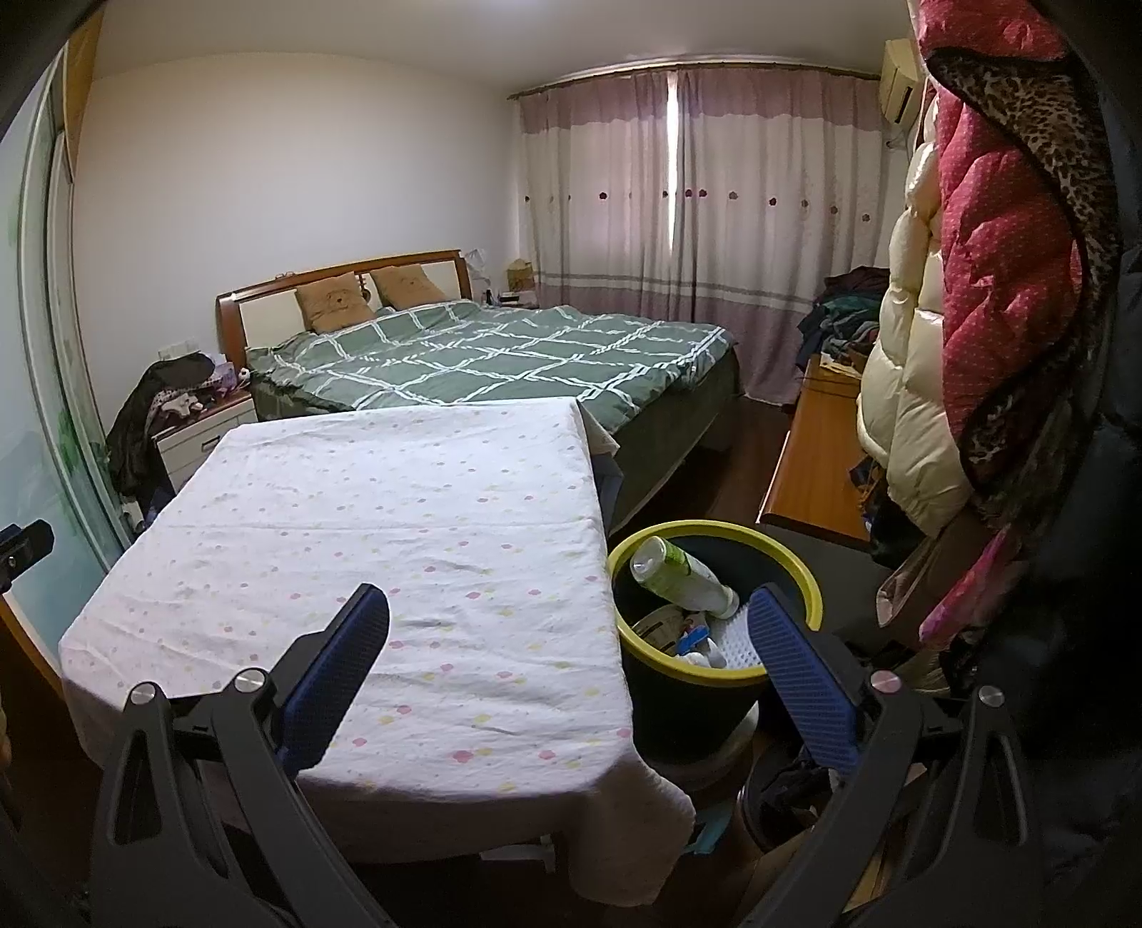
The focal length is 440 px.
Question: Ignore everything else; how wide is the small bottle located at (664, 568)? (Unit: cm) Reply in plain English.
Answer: The span of the small bottle located at (664, 568) from edge to edge is 5.3 centimetres.

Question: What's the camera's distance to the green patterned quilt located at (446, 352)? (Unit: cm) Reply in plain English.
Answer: Along the camera's viewing axis, the green patterned quilt located at (446, 352) is 185.5 centimetres out.

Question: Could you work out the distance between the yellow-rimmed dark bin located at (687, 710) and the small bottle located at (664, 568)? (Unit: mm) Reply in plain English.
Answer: The straight-line distance between the yellow-rimmed dark bin located at (687, 710) and the small bottle located at (664, 568) is 149 millimetres.

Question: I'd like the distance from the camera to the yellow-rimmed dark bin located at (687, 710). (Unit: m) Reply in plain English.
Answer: From the lens, the yellow-rimmed dark bin located at (687, 710) is about 0.366 metres away.

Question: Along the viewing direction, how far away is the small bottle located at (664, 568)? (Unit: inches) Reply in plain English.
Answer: Looking through the camera, the small bottle located at (664, 568) is about 17.1 inches away.

